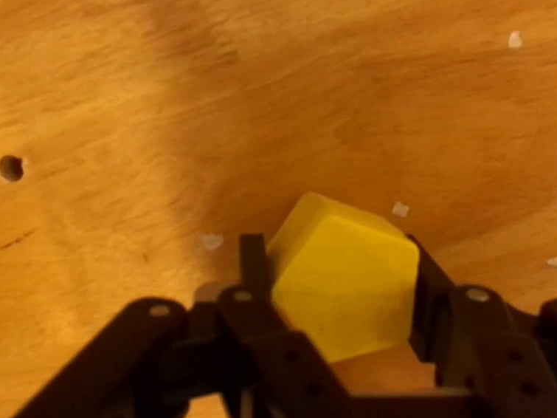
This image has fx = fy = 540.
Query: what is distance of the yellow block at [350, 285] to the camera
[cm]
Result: I'd estimate 14.4 cm.
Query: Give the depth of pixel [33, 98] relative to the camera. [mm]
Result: Roughly 174 mm.
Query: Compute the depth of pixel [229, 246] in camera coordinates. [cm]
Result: The depth is 17.6 cm.
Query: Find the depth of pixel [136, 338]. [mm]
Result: About 104 mm from the camera.
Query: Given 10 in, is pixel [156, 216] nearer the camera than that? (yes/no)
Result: Yes.
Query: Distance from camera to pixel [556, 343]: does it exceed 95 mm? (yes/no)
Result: Yes.
